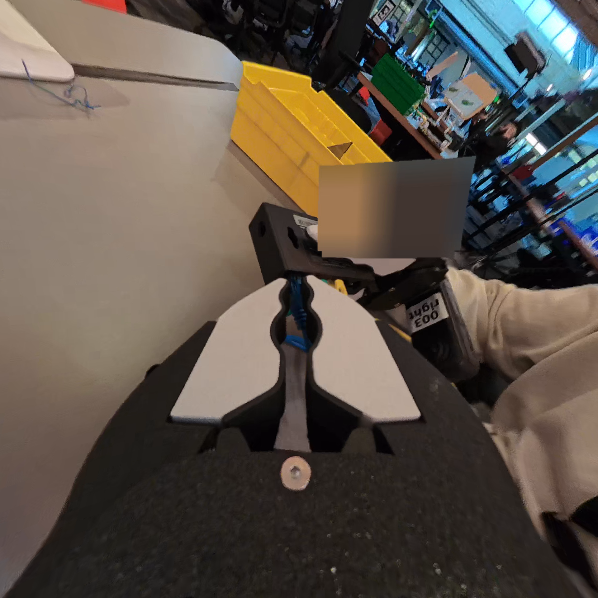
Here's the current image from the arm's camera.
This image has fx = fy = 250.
how far away is pixel (x=231, y=16) from the camera in this shot
[a] 2519 millimeters [b] 1568 millimeters [c] 976 millimeters

[a] 2519 millimeters

Check whether the distance from the camera to pixel (x=121, y=286) is below 100 millimeters.
[a] No [b] Yes

[a] No

please estimate depth for pixel (x=206, y=511)
[a] 72 millimeters [b] 44 millimeters

[b] 44 millimeters

Report the depth value at pixel (x=362, y=45).
[a] 4701 millimeters [b] 3027 millimeters

[a] 4701 millimeters

Depth to pixel (x=169, y=200), please.
[a] 483 millimeters [b] 287 millimeters

[b] 287 millimeters

